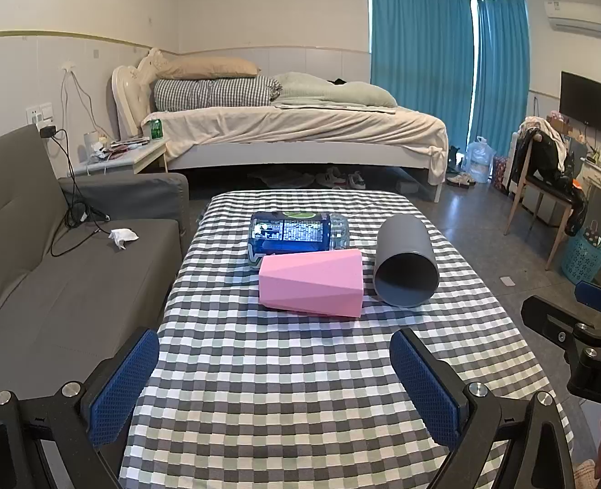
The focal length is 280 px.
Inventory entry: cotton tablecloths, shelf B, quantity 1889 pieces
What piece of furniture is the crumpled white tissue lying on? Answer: The grey sofa
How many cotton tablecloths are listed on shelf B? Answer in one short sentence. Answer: There are 1889 pieces listed on shelf B.
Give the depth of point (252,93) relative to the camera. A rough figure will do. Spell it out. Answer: One thousand five hundred seventy-nine millimetres
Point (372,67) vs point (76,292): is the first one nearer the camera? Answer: No
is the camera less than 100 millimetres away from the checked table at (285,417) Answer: No
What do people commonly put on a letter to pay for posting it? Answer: A postage stamp
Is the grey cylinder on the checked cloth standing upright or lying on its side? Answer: Lying on its side
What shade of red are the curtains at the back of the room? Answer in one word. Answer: Blue
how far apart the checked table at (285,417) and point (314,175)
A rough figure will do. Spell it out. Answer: Two thousand twenty-three millimetres
